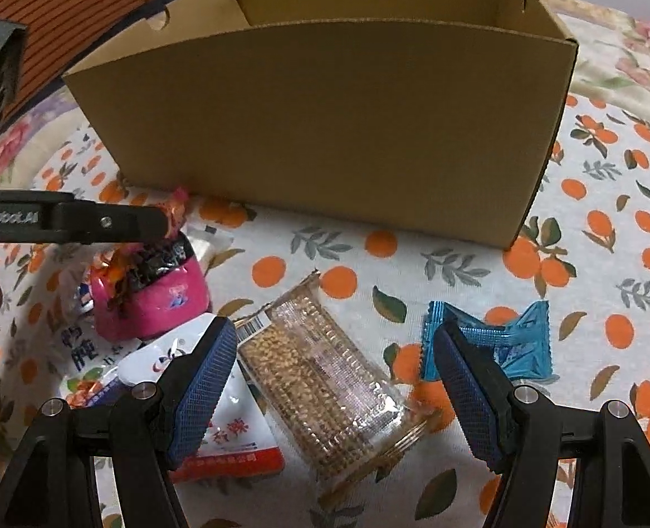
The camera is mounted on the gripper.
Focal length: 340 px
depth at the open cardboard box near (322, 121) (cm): 14.4
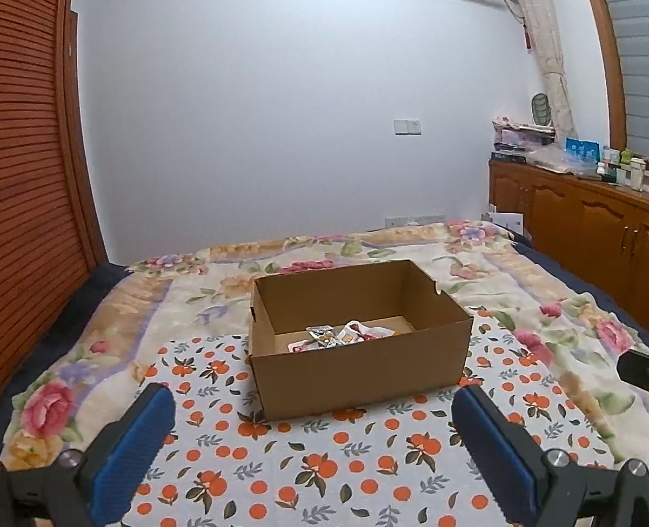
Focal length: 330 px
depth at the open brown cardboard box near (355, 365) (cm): 41.1
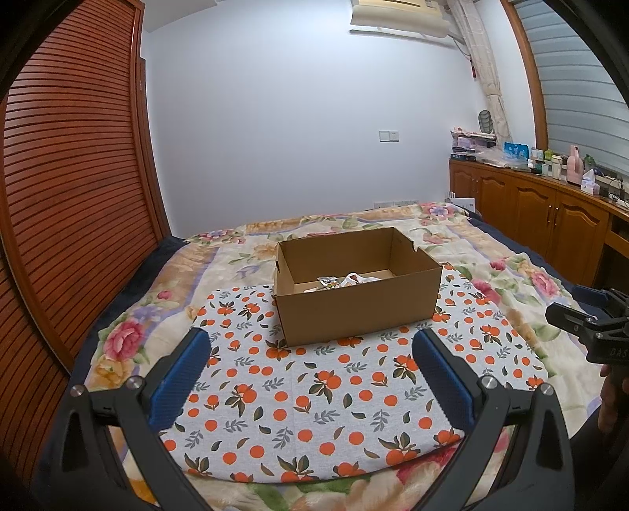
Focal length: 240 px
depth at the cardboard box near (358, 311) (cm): 41.3
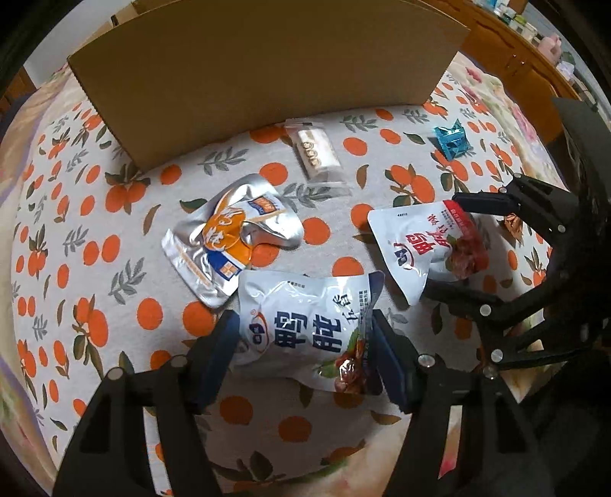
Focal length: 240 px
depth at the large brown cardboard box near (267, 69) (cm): 11.7
